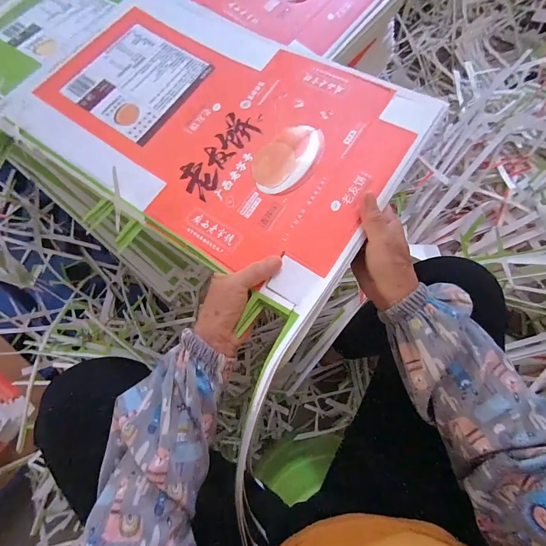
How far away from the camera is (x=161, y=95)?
1.355 ft

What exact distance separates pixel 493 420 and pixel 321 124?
1.201 ft

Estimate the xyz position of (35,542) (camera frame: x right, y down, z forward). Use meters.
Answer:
(-0.539, 0.610, 0.682)

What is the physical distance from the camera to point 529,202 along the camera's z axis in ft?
1.711

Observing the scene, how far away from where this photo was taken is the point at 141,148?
387mm

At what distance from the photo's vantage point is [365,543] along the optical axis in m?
0.269

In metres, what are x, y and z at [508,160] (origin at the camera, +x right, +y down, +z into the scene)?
(0.422, -0.203, 0.562)

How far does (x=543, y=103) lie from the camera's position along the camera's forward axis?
0.570 meters

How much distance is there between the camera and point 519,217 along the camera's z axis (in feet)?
1.728

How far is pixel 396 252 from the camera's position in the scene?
1.053ft

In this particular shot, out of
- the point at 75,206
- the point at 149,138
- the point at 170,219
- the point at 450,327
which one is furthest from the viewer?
the point at 75,206

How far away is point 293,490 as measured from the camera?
0.560 m

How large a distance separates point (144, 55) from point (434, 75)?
0.985 metres

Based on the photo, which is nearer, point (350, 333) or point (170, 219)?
point (170, 219)

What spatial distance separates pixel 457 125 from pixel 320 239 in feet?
1.605

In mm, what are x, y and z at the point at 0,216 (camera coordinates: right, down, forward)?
(-611, -126, 663)

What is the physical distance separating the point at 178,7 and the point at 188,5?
0.052 feet

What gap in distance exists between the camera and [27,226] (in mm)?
669

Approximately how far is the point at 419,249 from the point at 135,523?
54.6cm

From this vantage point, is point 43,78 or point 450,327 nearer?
point 450,327

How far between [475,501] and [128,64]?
664 mm

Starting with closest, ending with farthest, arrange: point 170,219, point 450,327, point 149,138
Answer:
1. point 450,327
2. point 170,219
3. point 149,138
